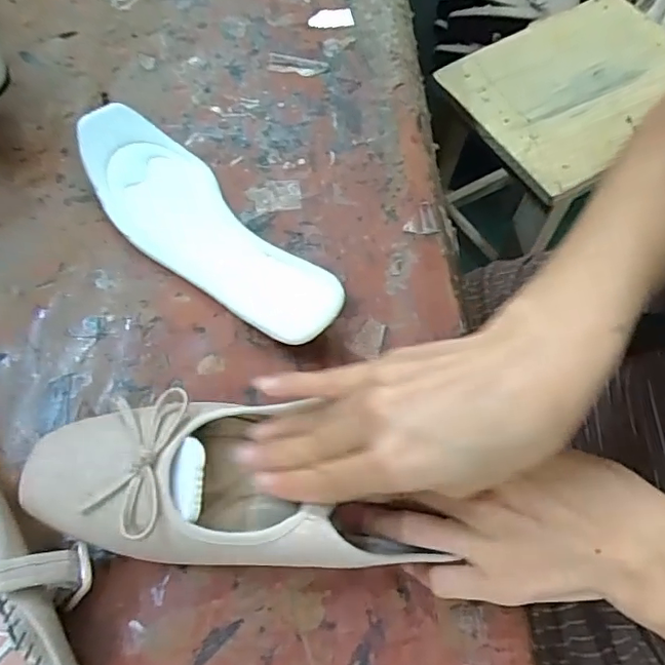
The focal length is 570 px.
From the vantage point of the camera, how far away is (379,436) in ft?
0.782

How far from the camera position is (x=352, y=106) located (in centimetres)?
45.5

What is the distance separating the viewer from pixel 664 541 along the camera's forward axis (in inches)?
9.88

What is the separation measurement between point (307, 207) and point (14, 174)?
0.716 feet

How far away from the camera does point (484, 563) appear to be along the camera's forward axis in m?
0.269

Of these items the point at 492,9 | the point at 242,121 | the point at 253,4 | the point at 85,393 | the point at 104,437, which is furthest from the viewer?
the point at 492,9

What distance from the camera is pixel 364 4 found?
50.8cm

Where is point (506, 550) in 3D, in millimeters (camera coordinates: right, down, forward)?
(81, 101, 266)

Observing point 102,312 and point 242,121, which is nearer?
point 102,312

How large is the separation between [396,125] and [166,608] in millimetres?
363

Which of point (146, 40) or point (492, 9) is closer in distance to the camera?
point (146, 40)

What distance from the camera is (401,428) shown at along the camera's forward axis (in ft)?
0.771

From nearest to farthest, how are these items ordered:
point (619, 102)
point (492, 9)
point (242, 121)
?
1. point (242, 121)
2. point (619, 102)
3. point (492, 9)

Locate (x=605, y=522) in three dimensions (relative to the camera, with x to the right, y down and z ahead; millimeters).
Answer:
(124, 86, 260)

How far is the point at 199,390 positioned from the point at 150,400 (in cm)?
3.0

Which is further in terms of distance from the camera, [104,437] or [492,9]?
[492,9]

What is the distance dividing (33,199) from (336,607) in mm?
344

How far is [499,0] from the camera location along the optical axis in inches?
43.54

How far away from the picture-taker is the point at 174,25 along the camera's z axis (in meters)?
0.498

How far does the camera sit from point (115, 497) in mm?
277

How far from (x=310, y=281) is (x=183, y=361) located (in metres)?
0.094

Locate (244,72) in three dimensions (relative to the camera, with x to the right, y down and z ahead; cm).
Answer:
(-7.2, -21.5, 47.5)

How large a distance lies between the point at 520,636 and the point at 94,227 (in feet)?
1.200
